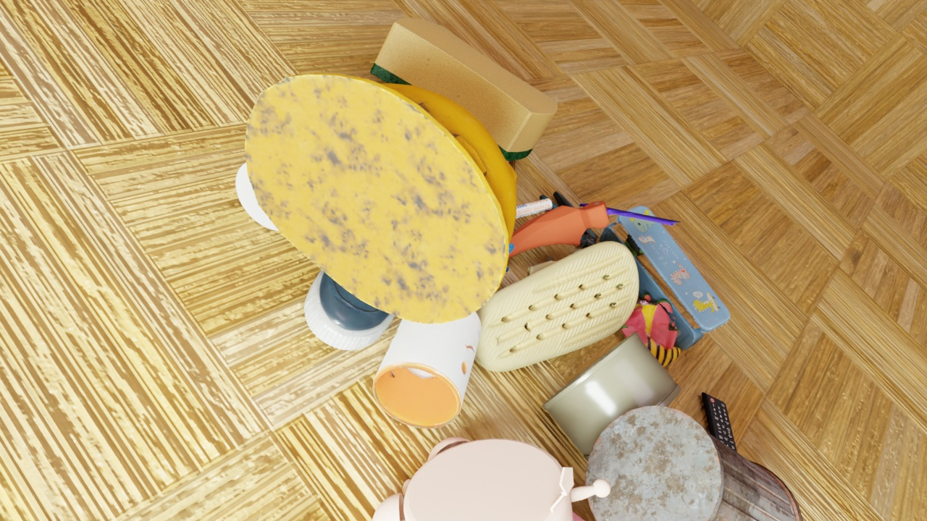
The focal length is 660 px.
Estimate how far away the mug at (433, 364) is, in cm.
63.4
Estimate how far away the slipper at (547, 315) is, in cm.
78.6
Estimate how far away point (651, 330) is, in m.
0.86
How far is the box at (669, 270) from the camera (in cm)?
95.2
